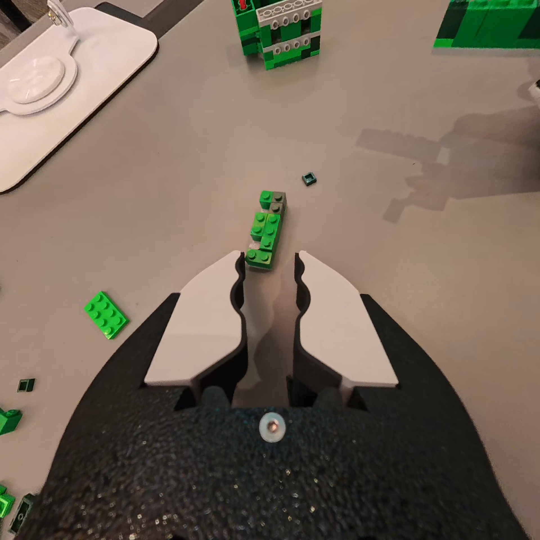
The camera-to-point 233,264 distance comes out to 11.2 cm.
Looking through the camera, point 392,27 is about 19.4 cm away.
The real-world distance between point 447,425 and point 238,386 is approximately 10.2 cm.
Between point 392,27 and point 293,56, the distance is 8.7 cm.
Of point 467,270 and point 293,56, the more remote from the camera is point 293,56.
